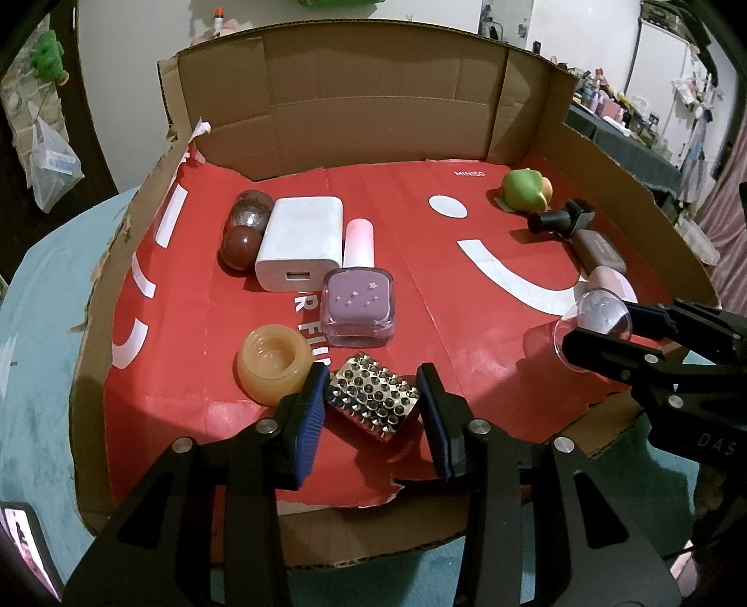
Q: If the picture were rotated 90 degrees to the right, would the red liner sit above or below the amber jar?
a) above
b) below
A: b)
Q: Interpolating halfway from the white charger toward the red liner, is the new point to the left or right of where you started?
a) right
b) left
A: a)
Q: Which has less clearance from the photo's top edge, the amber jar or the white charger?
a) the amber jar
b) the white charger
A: b)
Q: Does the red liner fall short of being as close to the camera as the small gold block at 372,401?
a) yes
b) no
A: a)
